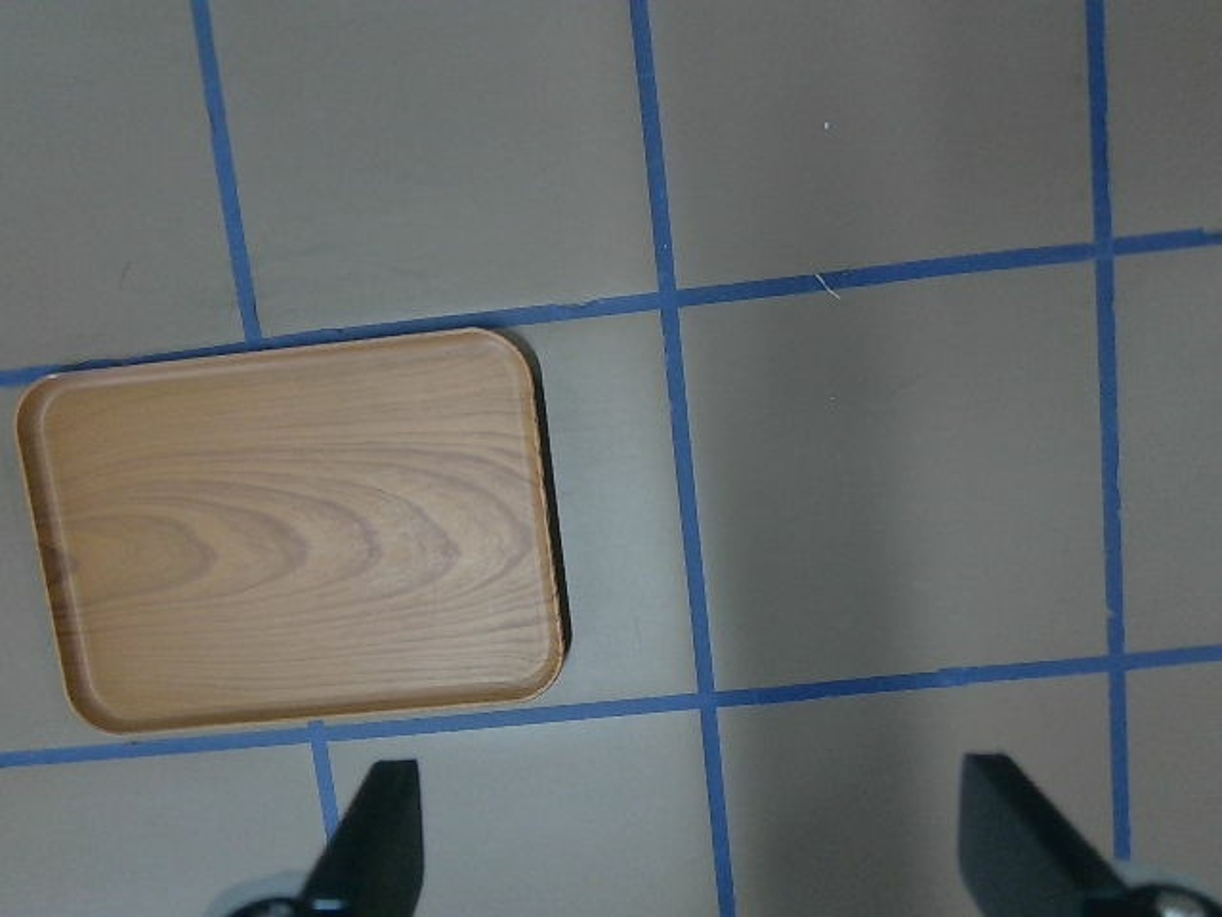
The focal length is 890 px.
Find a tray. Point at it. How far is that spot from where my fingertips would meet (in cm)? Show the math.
Where the fingertips would meet: pixel (684, 779), depth ≈ 16.0 cm
Tray: pixel (287, 533), depth ≈ 53.1 cm
Ahead = object depth - fingertip depth = 53.1 - 16.0 = 37.1 cm
Right of the fingertips ≈ -21.0 cm
Down from the fingertips ≈ -1.4 cm
Distance = √(ahead² + right² + down²) = √(37.1² + (-21.0)² + (-1.4)²) = 42.7 cm
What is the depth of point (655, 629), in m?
0.531
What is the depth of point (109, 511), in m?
0.534
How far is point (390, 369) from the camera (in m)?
0.516
